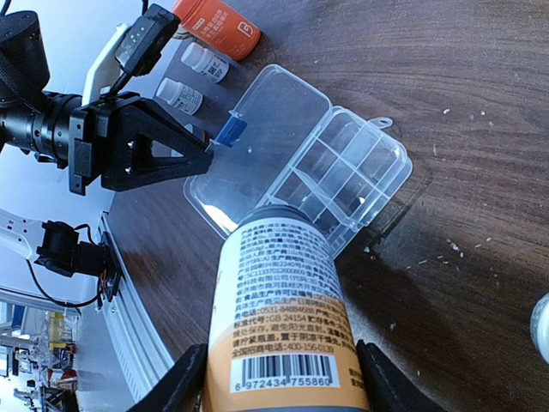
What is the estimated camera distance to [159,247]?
0.344 meters

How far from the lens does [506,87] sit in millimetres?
114

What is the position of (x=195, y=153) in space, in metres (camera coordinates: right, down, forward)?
(-0.064, -0.039, 0.213)

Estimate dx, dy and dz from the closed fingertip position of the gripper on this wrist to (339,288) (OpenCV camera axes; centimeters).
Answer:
(2.0, -2.4, 1.0)

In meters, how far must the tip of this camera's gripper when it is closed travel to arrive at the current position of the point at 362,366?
0.029

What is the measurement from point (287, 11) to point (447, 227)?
0.300m

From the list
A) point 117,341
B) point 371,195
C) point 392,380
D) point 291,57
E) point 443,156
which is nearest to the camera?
point 392,380

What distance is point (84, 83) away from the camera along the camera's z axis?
544 millimetres

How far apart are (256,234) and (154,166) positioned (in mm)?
144

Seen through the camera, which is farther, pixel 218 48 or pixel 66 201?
pixel 66 201

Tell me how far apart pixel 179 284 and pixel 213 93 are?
0.795 feet

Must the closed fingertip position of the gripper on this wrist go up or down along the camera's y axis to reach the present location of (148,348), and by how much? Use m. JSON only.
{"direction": "down", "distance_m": 0.121}

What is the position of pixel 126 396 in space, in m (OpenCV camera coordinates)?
(-0.222, 0.282, 0.320)

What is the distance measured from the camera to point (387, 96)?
0.558 ft

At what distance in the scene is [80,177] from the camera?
0.576 feet

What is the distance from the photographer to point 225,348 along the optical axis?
0.075m

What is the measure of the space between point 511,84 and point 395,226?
0.342ft

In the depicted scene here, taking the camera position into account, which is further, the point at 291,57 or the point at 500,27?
the point at 291,57

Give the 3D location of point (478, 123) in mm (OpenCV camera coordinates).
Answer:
(105, -42, 124)

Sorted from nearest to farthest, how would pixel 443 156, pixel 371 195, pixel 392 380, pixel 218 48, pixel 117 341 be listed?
pixel 392 380 → pixel 443 156 → pixel 371 195 → pixel 218 48 → pixel 117 341

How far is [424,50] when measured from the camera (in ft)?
0.514

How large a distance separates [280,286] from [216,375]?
1.33 inches

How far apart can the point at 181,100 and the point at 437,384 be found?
0.392 metres

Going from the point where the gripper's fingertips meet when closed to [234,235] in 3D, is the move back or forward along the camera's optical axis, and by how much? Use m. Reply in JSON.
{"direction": "forward", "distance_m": 0.029}

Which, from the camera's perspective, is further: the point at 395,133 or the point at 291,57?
the point at 291,57

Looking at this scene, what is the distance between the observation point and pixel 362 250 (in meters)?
0.156

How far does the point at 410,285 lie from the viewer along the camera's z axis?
131mm
